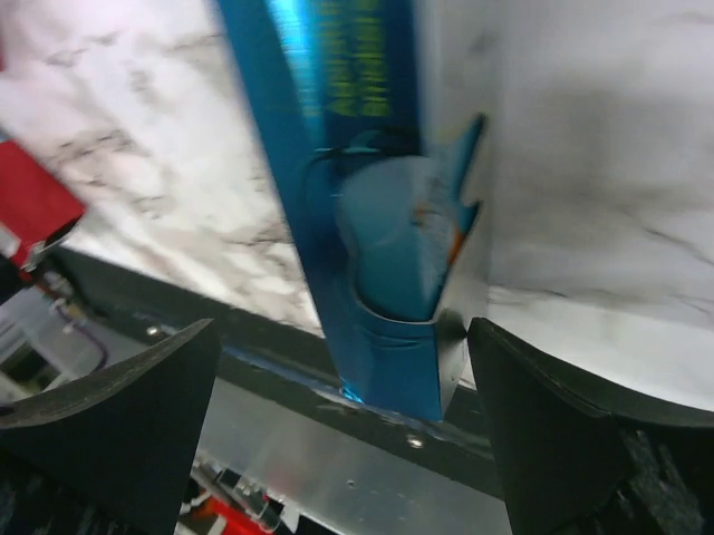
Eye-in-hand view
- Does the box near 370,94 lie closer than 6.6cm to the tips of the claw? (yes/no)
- no
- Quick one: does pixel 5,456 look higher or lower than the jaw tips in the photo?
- lower
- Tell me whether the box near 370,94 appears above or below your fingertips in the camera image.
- above
